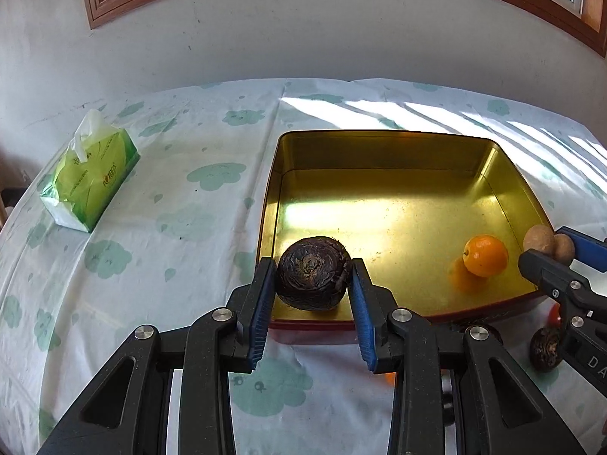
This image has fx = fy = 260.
in this photo, which way does the dark wrinkled fruit at 312,273 have to slide to end up at the orange at 485,255: right or left?
1: left
2: right
Answer:
2
From the camera's view, compared with the dark wrinkled fruit at 312,273, is the green tissue pack right or left?
1: left
2: right
Answer:
1
Seen from the wrist camera, is moving the green tissue pack toward the gold-lined red tin at 395,146 a move to the right or to the left?
1: left
2: right
Answer:
2
Is the dark wrinkled fruit at 312,273 narrower than 10 mm or not?
1: Yes
2: No
Answer:
2
From where the camera sits, is the dark wrinkled fruit at 312,273 farther or closer than the green tissue pack?
1: farther
2: closer
Answer:
2
In the image, should the green tissue pack move up or down to reach the orange at 485,255?
1: up
2: down
Answer:
2
